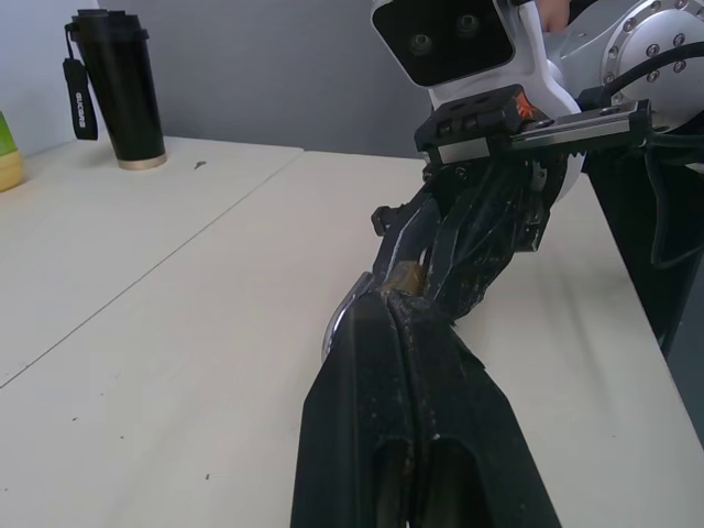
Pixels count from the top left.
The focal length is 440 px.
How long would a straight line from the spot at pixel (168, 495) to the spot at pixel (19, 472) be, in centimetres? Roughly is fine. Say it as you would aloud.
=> Eight centimetres.
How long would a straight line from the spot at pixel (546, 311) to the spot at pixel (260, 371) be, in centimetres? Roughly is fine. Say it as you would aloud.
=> Twenty centimetres.
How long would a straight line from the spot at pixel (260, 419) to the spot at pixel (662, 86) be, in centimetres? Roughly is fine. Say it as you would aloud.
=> Twenty-six centimetres.
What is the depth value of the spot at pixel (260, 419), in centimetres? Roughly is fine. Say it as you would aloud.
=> Twenty-three centimetres.
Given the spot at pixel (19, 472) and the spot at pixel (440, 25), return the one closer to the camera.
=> The spot at pixel (440, 25).
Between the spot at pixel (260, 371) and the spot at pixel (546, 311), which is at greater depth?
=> The spot at pixel (546, 311).
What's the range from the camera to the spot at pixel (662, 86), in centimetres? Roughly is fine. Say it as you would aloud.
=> Twenty centimetres.
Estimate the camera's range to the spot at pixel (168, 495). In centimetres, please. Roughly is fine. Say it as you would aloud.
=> Twenty centimetres.
